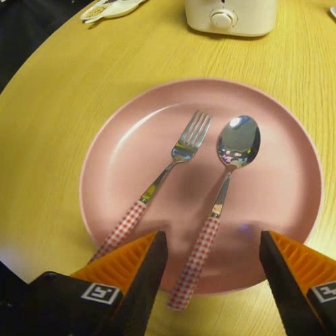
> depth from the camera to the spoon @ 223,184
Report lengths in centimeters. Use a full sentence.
Measured from the camera, the spoon @ 223,184 is 17.2cm away.
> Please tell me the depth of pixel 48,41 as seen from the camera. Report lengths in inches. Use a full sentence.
Measured from the camera, pixel 48,41 is 14.9in away.
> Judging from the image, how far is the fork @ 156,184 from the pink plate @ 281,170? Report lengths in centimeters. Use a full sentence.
The distance from the fork @ 156,184 to the pink plate @ 281,170 is 10.5cm.
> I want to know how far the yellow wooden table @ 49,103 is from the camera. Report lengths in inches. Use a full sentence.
The estimated depth of the yellow wooden table @ 49,103 from the camera is 10.7in.
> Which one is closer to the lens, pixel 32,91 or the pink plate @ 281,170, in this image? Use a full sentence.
Of pixel 32,91 and the pink plate @ 281,170, the one in front from the camera's view is the pink plate @ 281,170.
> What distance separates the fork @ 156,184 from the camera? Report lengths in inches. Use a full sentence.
Measured from the camera, the fork @ 156,184 is 7.2in away.
